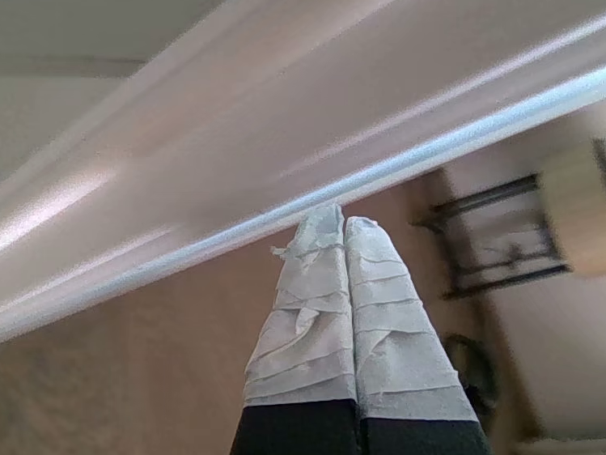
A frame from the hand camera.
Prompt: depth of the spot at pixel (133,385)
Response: 81.8 centimeters.

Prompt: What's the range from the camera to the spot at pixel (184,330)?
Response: 93.8 centimeters.

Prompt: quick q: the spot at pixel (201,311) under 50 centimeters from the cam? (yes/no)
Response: No.

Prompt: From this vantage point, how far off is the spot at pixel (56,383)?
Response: 72.0 centimeters.

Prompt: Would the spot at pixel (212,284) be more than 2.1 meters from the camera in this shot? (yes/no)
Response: No.

